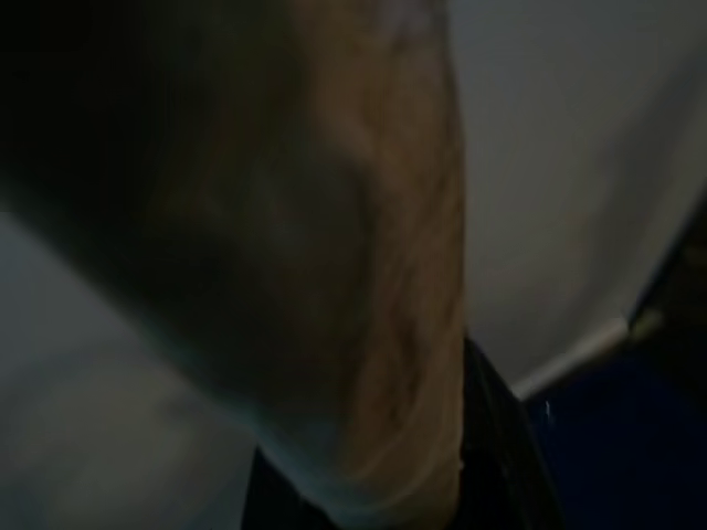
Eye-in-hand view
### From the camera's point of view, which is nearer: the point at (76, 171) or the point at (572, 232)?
The point at (76, 171), I think.

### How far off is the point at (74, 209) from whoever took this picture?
Roughly 8.2cm from the viewpoint.

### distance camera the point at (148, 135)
Depth: 6.8cm.

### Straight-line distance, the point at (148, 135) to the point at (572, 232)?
It's about 40.9cm.

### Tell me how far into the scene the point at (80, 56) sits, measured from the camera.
Roughly 6.7cm from the viewpoint.

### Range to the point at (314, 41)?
About 7.2cm from the camera.

